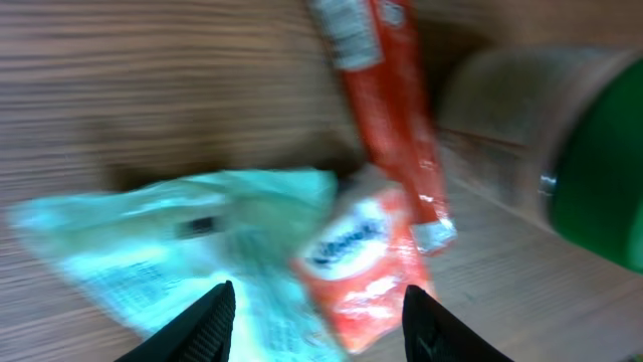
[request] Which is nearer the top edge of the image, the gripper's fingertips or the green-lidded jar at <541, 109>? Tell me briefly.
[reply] The green-lidded jar at <541, 109> is nearer the top of the image than the gripper's fingertips.
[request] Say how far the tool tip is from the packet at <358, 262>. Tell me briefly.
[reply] Right now, the packet at <358, 262> is 0.037 meters from the gripper tips.
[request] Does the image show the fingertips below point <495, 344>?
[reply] No.
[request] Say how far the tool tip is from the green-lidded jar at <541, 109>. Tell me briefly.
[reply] Right now, the green-lidded jar at <541, 109> is 0.089 meters from the gripper tips.
